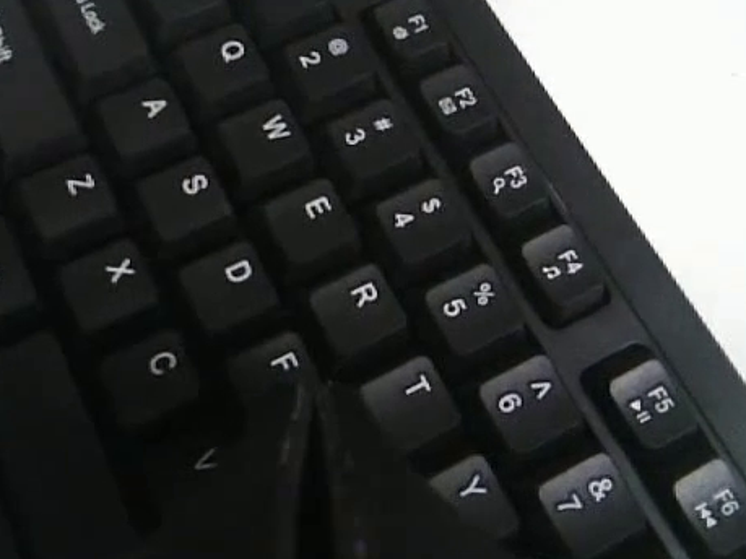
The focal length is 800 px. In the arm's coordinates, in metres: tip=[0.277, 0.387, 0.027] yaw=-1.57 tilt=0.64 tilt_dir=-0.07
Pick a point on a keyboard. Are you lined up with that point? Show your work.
Keyboard: pixel (195, 158)
Spot straight below the gripper: (304, 487)
Gap right in the picture ≈ -0.021 m
Gap up in the picture ≈ 0.060 m
Picture right, in the arm's axes = (cos(yaw), sin(yaw)) = (cos(-1.57), sin(-1.57)) = (0.001, -1.000)
Picture up, in the arm's axes = (-sin(yaw), cos(yaw)) = (1.000, 0.001)
Move = gap right × picture right + gap up × picture up = -0.021 × (0.001, -1.000) + 0.060 × (1.000, 0.001) = (0.060, 0.021) m
Target = tip + move = (0.277, 0.387) + (0.060, 0.021) = (0.337, 0.408) m
Length of the move = √(0.060² + 0.021²) = 0.064 m
Lined up (within 0.02 m)? 0.064 ≥ 0.02, so no
